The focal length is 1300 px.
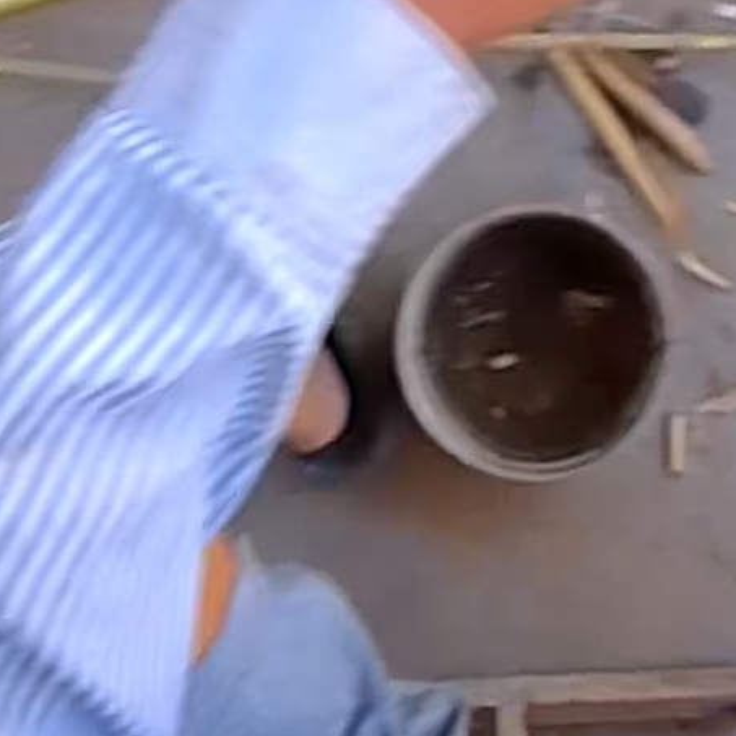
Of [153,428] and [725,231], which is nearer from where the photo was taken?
[153,428]

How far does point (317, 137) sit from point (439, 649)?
624mm

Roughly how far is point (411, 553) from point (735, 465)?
0.219 metres

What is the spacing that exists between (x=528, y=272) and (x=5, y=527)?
0.559m

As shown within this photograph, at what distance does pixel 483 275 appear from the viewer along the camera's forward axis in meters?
0.821

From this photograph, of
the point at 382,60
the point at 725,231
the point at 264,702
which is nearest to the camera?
the point at 382,60

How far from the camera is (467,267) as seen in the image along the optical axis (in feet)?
2.709

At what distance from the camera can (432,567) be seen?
2.815ft

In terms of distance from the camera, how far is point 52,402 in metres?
0.297

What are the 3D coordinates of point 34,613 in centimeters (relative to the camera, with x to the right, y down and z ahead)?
(-7.7, 5.7, 30.4)

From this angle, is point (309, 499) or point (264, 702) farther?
point (309, 499)

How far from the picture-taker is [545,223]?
0.803 meters

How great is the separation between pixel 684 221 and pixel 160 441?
0.572 metres

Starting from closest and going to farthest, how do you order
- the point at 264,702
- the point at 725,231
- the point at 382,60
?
the point at 382,60 < the point at 264,702 < the point at 725,231

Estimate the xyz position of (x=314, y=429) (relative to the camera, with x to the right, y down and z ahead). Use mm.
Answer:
(-34, 39, 818)

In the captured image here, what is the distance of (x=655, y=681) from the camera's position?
0.814 m

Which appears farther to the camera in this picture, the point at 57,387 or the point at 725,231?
the point at 725,231

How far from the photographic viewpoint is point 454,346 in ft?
2.696

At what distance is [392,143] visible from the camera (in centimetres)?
30.8

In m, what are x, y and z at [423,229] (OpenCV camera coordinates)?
(0.035, -0.087, 0.823)

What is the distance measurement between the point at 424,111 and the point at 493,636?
0.616 meters

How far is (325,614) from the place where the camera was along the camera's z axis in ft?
1.667

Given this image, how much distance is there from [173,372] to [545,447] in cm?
54.7
